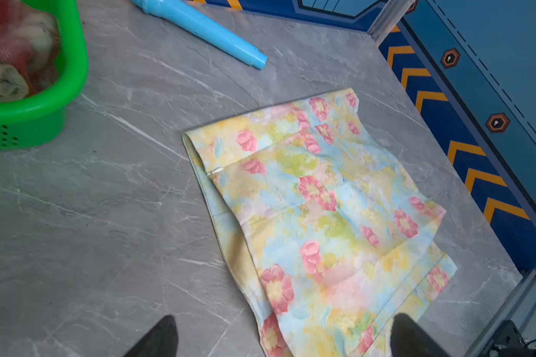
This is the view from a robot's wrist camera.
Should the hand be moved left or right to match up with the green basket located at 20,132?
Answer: left
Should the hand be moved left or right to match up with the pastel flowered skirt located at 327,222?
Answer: right
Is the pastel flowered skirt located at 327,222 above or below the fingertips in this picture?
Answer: above
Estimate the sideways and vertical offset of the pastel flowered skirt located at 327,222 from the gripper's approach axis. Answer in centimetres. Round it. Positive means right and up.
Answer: (6, -13)
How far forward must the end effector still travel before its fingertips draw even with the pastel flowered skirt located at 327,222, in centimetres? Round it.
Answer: 24
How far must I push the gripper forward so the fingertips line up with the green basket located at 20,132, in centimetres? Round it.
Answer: 17
